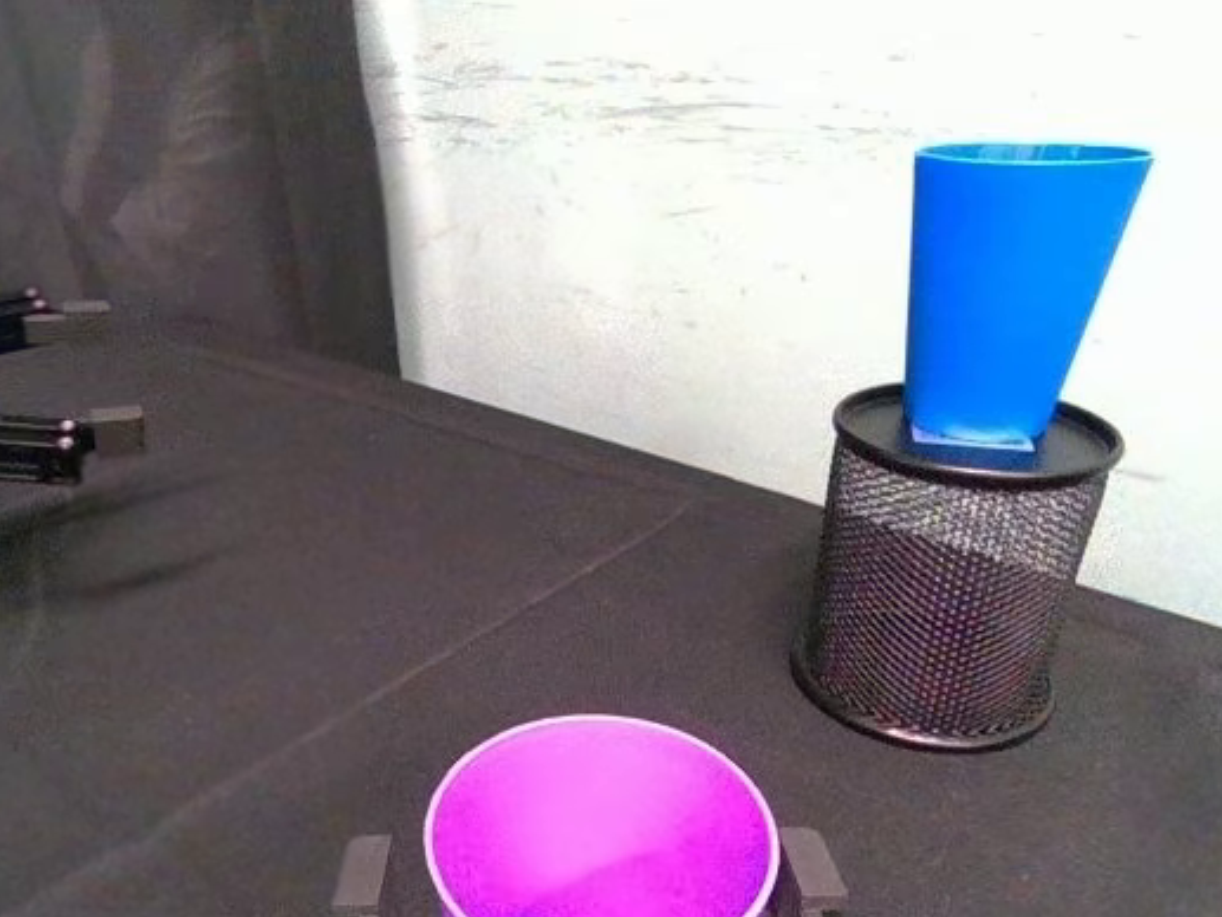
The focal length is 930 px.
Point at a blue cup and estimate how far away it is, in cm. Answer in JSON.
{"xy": [1019, 225], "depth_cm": 25.2}
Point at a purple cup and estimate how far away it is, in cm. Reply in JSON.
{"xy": [599, 847], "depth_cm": 20.8}
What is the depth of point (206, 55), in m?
0.79
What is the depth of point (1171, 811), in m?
0.28
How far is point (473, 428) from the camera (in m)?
0.58
